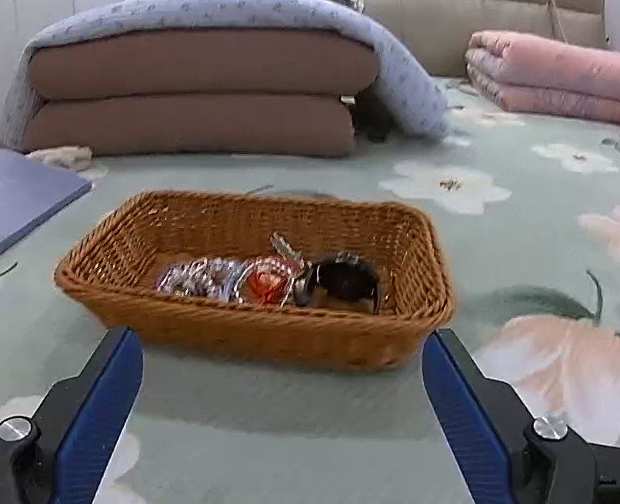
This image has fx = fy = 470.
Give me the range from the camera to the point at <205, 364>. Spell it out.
Thirty-three centimetres
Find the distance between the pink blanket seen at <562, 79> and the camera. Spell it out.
One hundred fourteen centimetres
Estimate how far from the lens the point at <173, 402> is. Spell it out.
Twenty-nine centimetres
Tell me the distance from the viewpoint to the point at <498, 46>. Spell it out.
One hundred twenty-one centimetres
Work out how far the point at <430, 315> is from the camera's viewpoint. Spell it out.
Twenty-nine centimetres
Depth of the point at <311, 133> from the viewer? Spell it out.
Seventy-five centimetres
